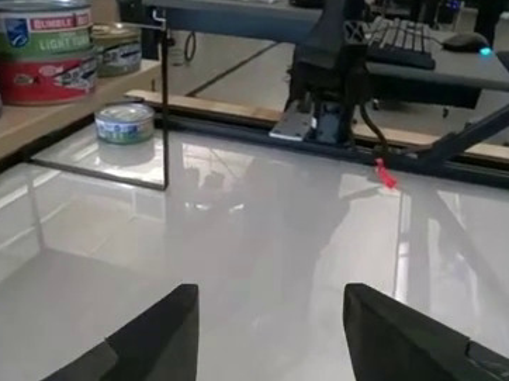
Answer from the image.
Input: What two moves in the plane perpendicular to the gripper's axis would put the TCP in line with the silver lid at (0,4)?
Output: It's 163mm left and 89mm up.
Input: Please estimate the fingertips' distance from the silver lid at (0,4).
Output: It's 296mm.
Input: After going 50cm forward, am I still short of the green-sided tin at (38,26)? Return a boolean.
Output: False
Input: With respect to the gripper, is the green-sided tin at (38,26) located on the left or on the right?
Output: Pretty sure it's left.
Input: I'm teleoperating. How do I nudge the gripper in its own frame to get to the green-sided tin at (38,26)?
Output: It's 140mm left, 76mm up and 233mm forward.
